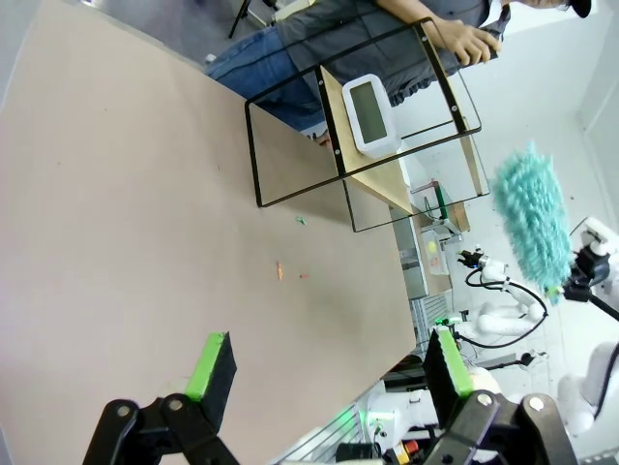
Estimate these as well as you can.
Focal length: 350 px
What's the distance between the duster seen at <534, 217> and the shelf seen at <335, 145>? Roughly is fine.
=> Approximately 312 millimeters.
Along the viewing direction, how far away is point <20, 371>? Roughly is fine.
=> Approximately 203 millimeters.
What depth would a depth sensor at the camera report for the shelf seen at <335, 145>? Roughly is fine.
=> Approximately 500 millimeters.
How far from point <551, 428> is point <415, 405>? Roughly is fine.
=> Approximately 1009 millimeters.
